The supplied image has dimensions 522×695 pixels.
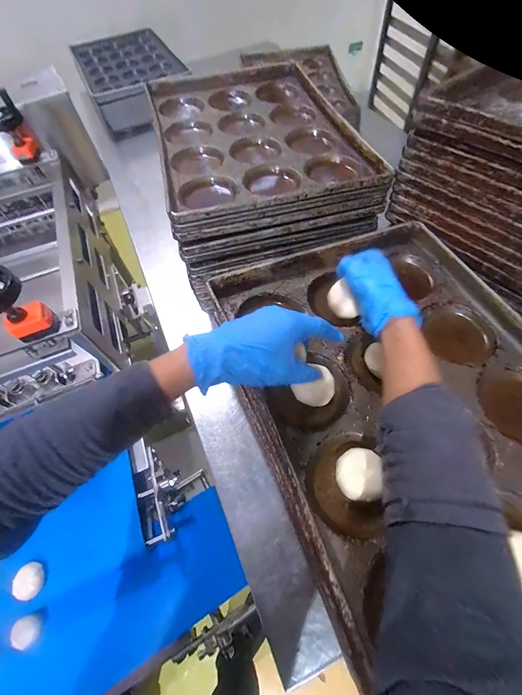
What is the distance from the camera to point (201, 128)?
2.118ft

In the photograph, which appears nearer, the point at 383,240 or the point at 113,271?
the point at 383,240

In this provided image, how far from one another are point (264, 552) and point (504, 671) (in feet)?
1.319

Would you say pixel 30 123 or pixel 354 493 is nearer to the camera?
pixel 354 493

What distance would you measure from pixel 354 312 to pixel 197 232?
10.92 inches

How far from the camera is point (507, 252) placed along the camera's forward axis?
440 millimetres

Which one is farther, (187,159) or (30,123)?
(30,123)

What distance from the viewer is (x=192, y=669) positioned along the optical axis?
1.042m

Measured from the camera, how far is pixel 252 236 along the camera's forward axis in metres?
0.526

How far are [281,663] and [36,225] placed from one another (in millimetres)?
1323

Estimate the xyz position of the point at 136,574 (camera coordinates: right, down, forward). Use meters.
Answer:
(-0.256, 0.466, 0.624)

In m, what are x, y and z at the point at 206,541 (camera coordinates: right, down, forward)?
(-0.116, 0.410, 0.643)

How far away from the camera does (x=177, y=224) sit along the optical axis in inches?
18.65

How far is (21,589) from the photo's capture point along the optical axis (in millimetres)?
545

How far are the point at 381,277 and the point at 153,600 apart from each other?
0.727m

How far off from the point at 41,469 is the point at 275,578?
0.413 m

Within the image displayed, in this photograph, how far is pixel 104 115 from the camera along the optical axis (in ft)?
3.727

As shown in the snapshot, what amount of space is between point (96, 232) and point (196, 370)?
1082 millimetres

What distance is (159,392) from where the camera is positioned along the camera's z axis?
260 mm

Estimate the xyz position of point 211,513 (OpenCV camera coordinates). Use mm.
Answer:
(-109, 365, 666)

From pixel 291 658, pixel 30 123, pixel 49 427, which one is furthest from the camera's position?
pixel 30 123

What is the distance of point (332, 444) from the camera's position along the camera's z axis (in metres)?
0.352

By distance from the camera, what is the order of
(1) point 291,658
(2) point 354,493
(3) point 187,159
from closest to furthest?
(2) point 354,493
(1) point 291,658
(3) point 187,159
